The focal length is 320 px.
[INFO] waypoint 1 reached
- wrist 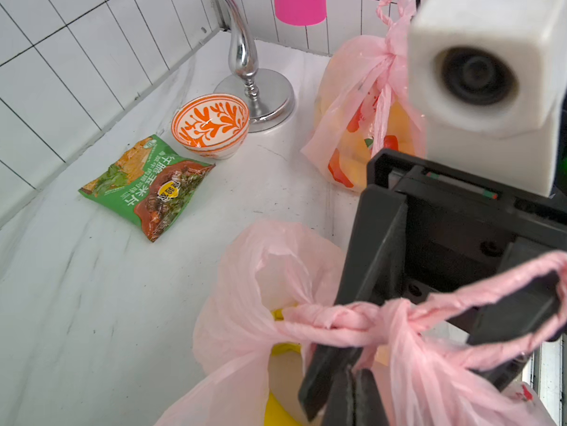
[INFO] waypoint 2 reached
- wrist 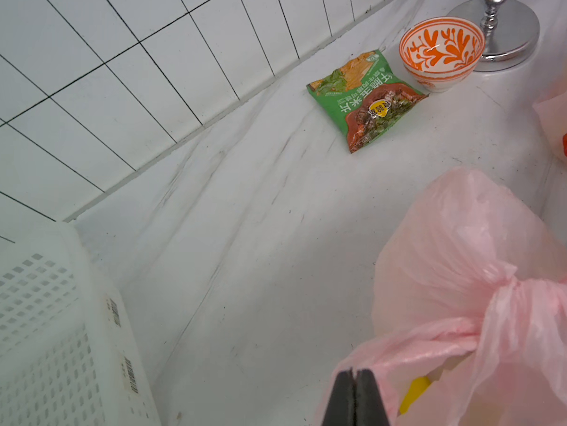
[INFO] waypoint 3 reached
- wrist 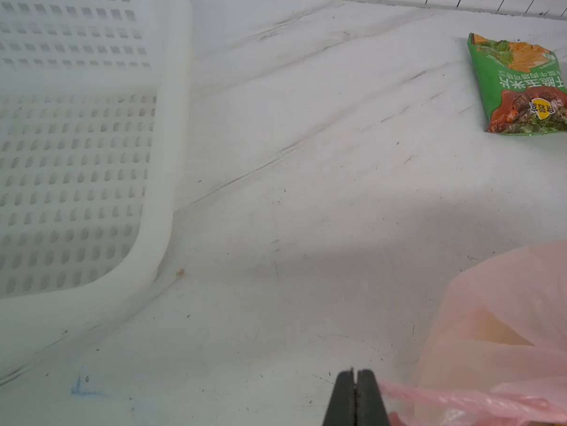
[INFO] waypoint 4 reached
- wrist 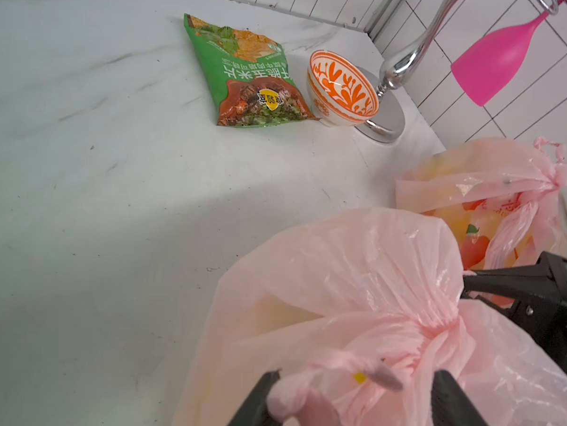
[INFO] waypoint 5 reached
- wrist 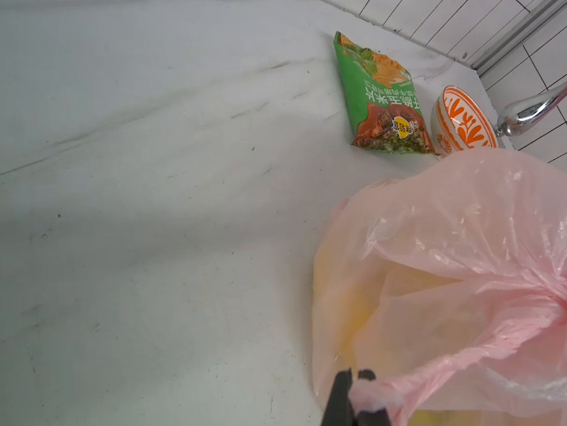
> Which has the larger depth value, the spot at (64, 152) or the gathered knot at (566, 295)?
the spot at (64, 152)
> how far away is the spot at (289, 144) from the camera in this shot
30.2 cm
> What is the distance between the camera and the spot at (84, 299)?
19.2 cm
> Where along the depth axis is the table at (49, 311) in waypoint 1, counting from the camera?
44.5 cm
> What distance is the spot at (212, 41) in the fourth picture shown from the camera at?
39.4 cm
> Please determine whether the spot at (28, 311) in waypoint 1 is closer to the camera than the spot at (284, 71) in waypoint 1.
yes
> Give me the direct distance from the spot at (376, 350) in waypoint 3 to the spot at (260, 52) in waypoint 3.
30.8 cm
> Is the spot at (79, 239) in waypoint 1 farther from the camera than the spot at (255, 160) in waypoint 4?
yes
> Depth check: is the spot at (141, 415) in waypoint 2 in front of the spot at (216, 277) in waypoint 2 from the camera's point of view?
yes
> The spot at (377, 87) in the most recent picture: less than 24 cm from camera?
no
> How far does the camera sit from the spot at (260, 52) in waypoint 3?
36.0 cm
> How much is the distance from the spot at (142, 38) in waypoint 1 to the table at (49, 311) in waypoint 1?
47.5 cm
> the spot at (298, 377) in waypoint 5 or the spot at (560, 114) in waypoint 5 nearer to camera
the spot at (298, 377) in waypoint 5
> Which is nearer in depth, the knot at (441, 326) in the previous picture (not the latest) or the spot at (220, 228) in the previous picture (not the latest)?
the knot at (441, 326) in the previous picture (not the latest)
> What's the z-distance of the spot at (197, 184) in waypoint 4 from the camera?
32.2 cm
